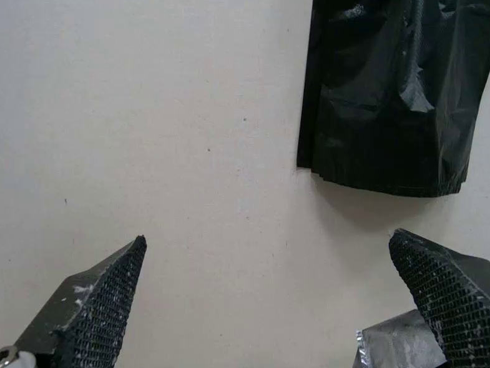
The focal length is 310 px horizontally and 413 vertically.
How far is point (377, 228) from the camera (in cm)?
58.6
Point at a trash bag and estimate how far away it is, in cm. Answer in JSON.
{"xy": [401, 58], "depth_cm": 42.6}
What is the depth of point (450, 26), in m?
0.42
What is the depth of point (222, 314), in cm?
62.9
